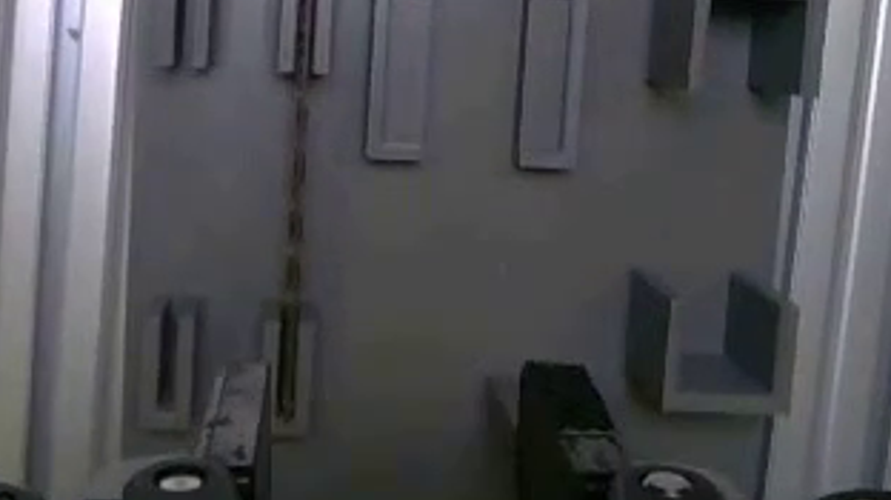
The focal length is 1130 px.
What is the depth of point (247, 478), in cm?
12.3
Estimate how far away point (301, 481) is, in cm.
36.4
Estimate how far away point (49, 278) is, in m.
0.365
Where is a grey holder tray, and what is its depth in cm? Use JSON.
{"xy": [549, 130], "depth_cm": 34.9}
